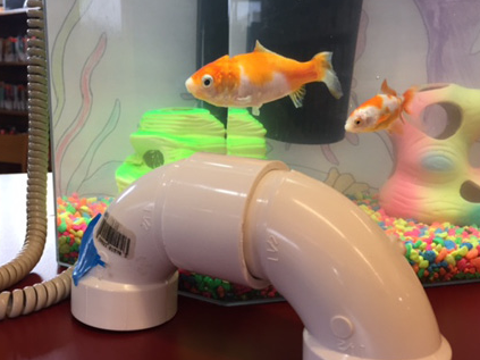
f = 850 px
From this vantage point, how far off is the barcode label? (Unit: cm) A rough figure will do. 50 cm
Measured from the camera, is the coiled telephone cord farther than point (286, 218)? yes
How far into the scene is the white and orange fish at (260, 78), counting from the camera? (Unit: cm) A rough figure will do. 55 cm
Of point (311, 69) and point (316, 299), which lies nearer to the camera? point (316, 299)
